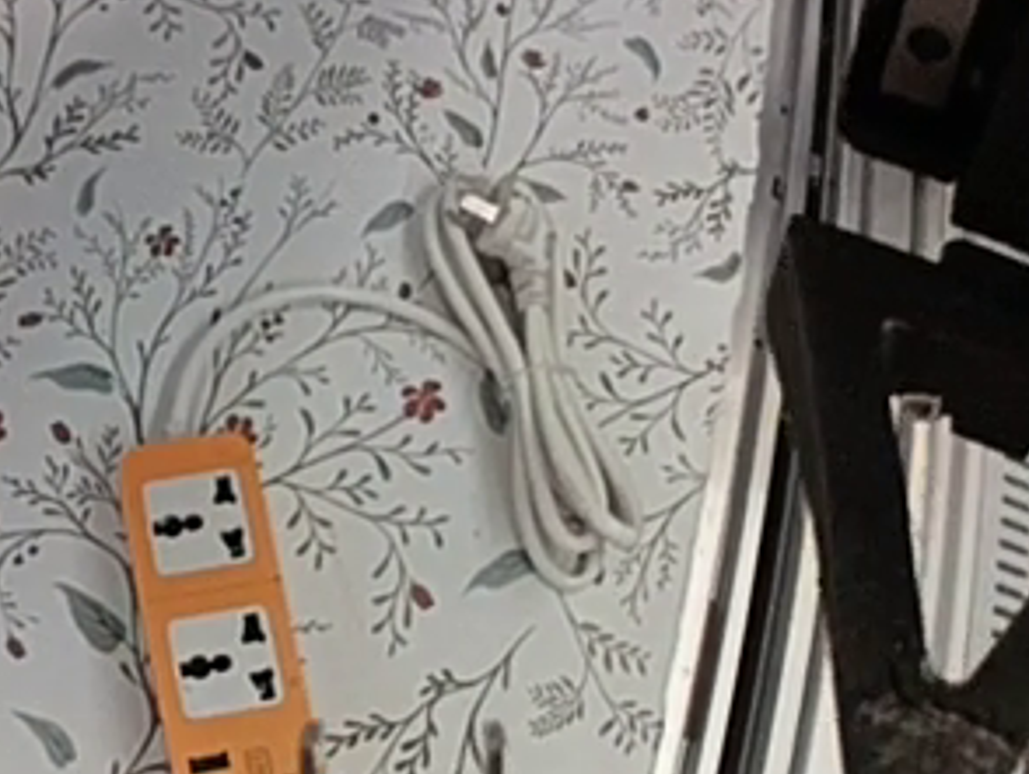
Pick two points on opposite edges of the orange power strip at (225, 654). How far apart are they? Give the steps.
Physical size ≈ 4.8 cm
Edge pixels: (155, 668), (296, 642)
Apparent size = √((296 − 155)² + (668 − 642)²) = 143 px
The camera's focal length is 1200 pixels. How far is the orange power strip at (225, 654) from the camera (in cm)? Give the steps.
Distance = focal length × physical size ÷ apparent size = 1200 × 4.8 ÷ 143 = 40.3 cm
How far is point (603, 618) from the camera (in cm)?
45.0
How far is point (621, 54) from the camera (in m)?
0.547
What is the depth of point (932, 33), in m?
0.134
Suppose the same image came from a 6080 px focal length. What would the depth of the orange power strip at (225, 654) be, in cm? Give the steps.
Distance = focal length × physical size ÷ apparent size = 6080 × 4.8 ÷ 143 = 204.1 cm
